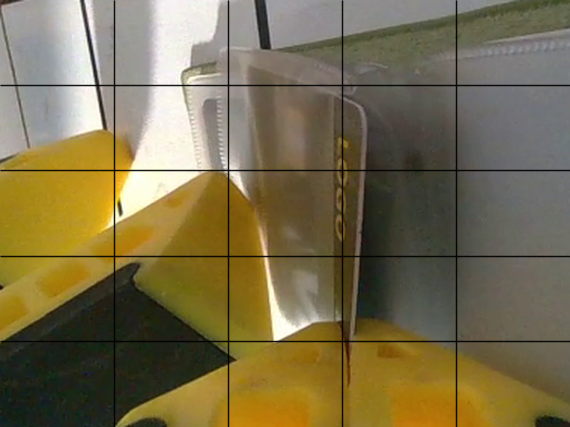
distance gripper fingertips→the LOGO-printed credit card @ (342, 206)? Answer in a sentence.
The straight-line distance between the gripper tips and the LOGO-printed credit card @ (342, 206) is 24 mm.

